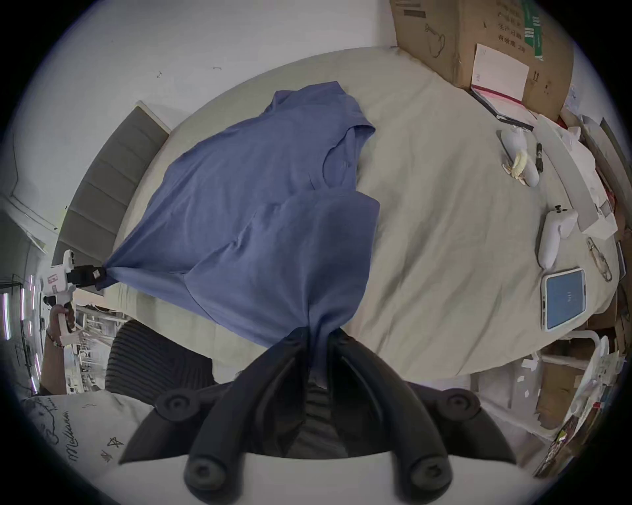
**Question:** what depth is the point at (464,213) at
(A) 19.6 inches (B) 12.0 inches (C) 7.3 inches
**Answer:** C

**Question:** How far is the point at (173,326) from where the picture was taken?
(A) 10.5 inches (B) 19.7 inches (C) 5.6 inches
**Answer:** A

**Question:** Could you estimate how far the point at (204,181) is from the camera?
(A) 7.1 inches (B) 26.4 inches (C) 13.7 inches (D) 50.9 inches
**Answer:** C

**Question:** How far away does the point at (227,218) sit from the point where this was shot?
(A) 7.1 inches (B) 4.6 inches (C) 2.9 inches (D) 11.1 inches
**Answer:** D

**Question:** Distance between the point at (204,181) and the point at (227,218) please
(A) 6.2 inches (B) 4.1 inches
**Answer:** A

**Question:** For the point at (180,269) and the point at (441,242), whose distance to the camera is larger?
(A) the point at (441,242) (B) the point at (180,269)
**Answer:** B

**Question:** The point at (376,251): more than 11 inches from the lens or not?
(A) No (B) Yes
**Answer:** A

